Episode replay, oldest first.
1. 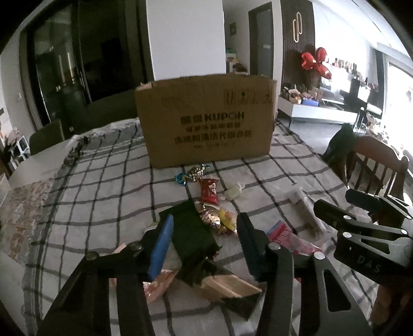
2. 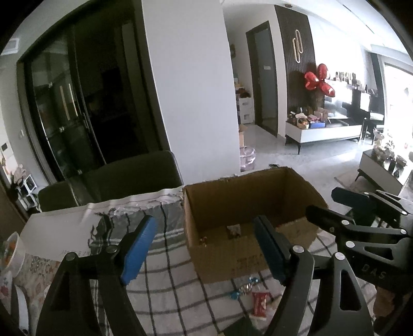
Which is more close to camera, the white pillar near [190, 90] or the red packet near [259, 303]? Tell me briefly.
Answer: The closer one is the red packet.
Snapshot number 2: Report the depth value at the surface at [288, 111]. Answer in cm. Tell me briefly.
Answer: Approximately 200.7 cm.
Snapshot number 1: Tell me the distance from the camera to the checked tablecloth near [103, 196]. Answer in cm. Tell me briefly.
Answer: Roughly 24.9 cm from the viewpoint.
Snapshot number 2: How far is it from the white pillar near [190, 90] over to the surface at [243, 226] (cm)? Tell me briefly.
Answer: That's roughly 103.0 cm.
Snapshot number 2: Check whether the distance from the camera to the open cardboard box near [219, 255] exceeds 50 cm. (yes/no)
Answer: No.
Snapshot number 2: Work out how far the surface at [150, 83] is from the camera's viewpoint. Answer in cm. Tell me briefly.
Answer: The surface at [150, 83] sits about 95.9 cm away.
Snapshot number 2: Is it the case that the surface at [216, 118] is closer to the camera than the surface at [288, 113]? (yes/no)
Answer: Yes.
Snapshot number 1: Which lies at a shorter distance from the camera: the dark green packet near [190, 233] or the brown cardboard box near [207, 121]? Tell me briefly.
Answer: The dark green packet is nearer.
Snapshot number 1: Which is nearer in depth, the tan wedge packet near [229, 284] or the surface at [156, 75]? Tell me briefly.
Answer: Pretty sure it's the tan wedge packet near [229, 284].
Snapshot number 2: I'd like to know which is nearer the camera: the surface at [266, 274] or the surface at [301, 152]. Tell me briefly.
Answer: The closer one is the surface at [266, 274].
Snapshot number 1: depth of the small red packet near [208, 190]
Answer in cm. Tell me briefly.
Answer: Somewhere near 22.5 cm.
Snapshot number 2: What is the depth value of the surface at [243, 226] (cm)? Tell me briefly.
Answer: It's about 37.2 cm away.
